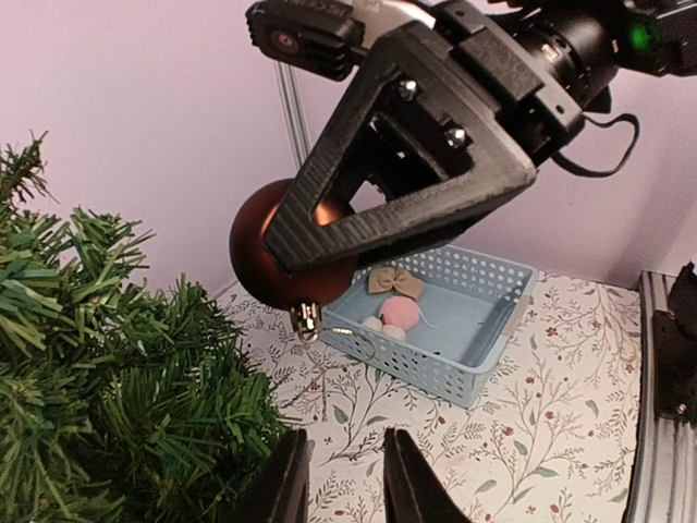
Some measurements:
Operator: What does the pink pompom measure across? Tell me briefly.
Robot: About 5.4 cm, judging by the image.
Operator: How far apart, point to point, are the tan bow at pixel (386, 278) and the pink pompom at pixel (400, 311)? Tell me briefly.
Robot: About 11.7 cm, straight-line.
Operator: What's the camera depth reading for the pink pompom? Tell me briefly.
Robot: 51.3 cm, roughly.
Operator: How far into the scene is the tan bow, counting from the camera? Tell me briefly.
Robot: Estimated at 62.3 cm.
